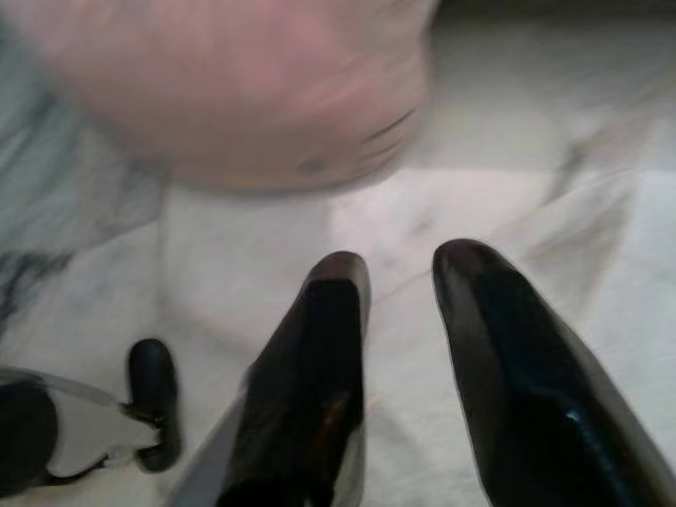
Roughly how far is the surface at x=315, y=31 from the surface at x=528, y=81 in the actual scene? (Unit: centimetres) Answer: about 52.3 cm
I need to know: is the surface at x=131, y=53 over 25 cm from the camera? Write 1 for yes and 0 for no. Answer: 1
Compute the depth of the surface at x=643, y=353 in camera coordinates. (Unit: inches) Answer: about 24.6 in
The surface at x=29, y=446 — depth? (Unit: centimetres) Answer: about 33.8 cm
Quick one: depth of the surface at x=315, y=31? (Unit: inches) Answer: about 14.0 in
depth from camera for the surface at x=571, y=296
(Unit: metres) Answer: about 0.630 m
